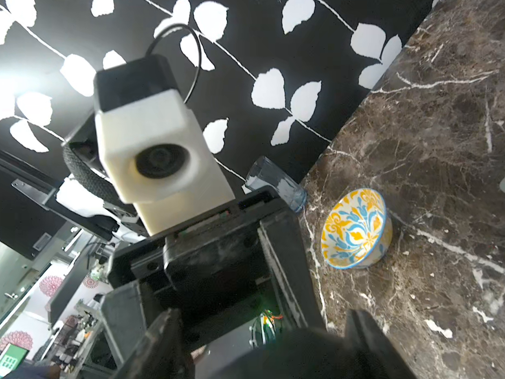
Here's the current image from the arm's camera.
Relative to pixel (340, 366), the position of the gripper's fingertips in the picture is higher.
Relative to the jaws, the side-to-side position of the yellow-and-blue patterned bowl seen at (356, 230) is 0.149 meters to the right.
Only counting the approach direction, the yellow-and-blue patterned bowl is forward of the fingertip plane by 0.279 meters.
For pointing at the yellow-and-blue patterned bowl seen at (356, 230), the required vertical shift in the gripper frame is down.
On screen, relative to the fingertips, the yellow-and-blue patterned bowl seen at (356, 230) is higher.
